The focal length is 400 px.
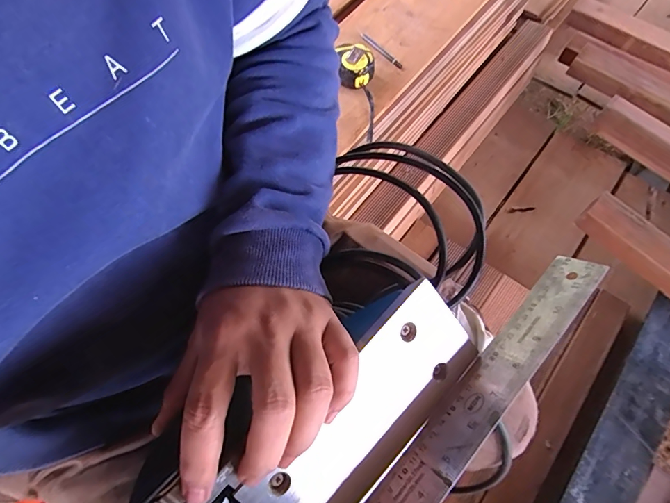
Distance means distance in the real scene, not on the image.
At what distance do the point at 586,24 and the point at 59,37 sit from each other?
4.200ft

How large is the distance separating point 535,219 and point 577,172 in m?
0.183

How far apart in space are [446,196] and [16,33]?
851 millimetres

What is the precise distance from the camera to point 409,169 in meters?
0.812

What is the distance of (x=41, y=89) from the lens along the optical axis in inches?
6.98

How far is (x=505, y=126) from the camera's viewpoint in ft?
3.518

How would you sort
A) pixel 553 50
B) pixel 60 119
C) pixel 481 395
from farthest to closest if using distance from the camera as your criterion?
1. pixel 553 50
2. pixel 481 395
3. pixel 60 119

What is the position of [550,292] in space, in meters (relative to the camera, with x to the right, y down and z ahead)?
(0.159, 0.031, 0.296)

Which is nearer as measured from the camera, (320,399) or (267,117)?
(320,399)

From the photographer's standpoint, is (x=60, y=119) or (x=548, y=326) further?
(x=548, y=326)

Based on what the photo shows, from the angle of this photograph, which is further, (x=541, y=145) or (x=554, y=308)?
(x=541, y=145)

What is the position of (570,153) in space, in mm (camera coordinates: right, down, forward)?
(606, -252, 1027)

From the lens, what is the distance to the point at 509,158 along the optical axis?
102.6 cm

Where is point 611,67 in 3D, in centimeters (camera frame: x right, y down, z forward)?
(62.4, -41.4, 90.1)

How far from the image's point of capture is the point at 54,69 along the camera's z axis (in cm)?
17.6

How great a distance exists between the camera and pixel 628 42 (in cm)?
99.6

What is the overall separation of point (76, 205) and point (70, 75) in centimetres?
6.2

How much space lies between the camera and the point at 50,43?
17.1cm

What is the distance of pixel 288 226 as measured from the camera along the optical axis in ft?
0.895

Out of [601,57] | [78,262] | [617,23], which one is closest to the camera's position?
[78,262]

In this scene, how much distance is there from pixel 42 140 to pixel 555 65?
131.9 cm

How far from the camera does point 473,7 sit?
79.4cm

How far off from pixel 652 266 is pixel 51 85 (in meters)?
0.842
